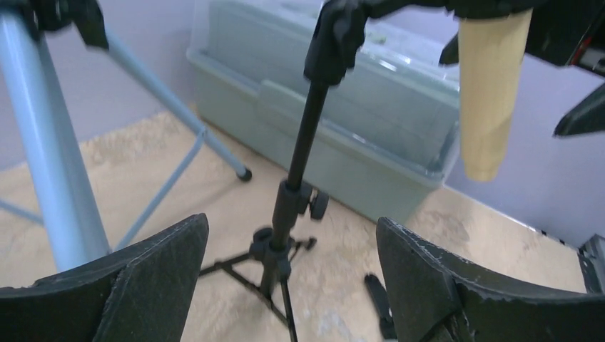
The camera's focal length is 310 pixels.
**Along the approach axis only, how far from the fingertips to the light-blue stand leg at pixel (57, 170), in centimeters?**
1.1

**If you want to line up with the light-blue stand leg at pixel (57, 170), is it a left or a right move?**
left

